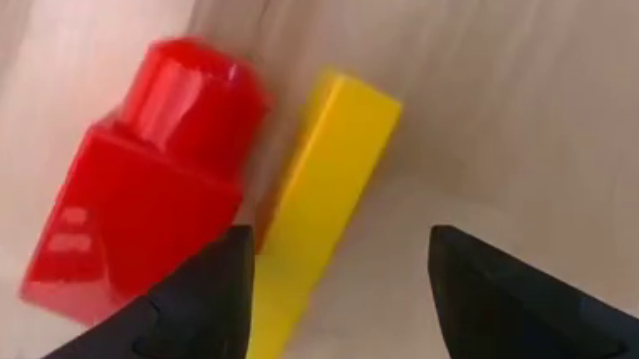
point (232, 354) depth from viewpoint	3.4 inches.
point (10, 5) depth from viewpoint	4.5 inches.
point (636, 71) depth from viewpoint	5.4 inches.
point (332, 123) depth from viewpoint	4.3 inches.
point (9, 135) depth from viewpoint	4.8 inches.
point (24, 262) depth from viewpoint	5.1 inches.
